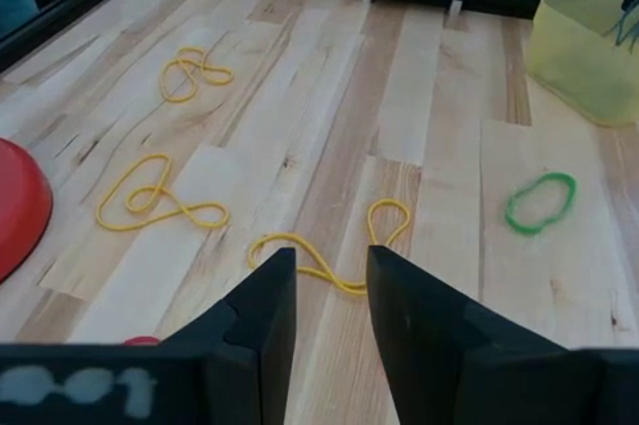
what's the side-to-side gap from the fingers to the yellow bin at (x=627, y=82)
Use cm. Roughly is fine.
26 cm right.

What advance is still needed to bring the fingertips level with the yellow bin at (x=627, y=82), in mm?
About 263 mm.

